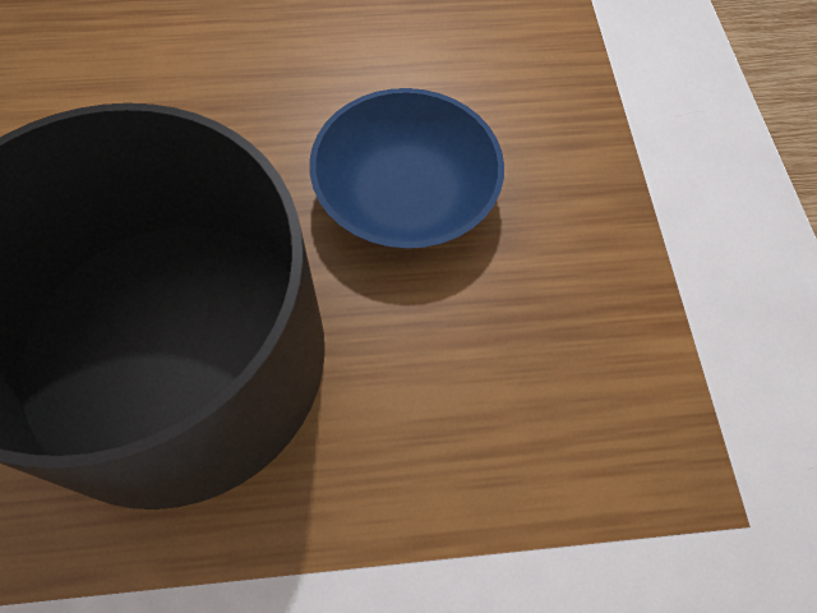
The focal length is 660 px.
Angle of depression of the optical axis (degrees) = 65
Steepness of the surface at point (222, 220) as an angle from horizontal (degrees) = 90
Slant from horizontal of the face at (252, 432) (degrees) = 90
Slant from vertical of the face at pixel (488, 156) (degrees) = 32
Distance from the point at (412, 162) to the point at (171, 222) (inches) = 4.7
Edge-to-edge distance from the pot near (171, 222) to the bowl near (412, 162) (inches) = 0.9
